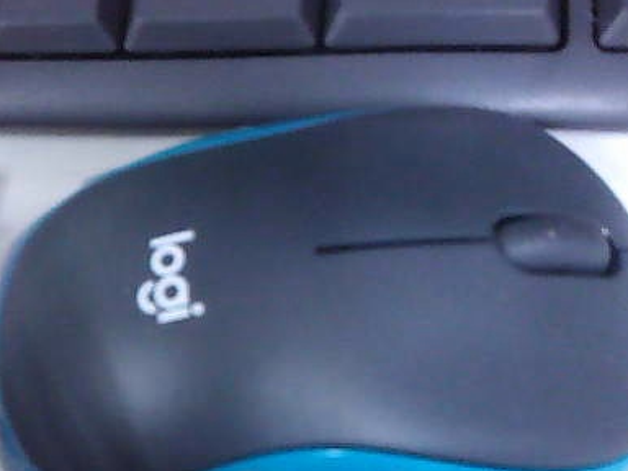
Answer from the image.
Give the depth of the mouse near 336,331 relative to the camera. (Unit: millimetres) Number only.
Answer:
84
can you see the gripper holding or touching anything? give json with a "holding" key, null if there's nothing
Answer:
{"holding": null}
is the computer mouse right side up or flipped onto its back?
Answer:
right side up
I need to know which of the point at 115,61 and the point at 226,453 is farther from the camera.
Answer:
point at 115,61
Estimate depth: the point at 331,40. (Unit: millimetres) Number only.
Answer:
124
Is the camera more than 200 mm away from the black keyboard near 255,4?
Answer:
No.
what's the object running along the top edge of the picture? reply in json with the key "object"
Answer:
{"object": "keyboard"}
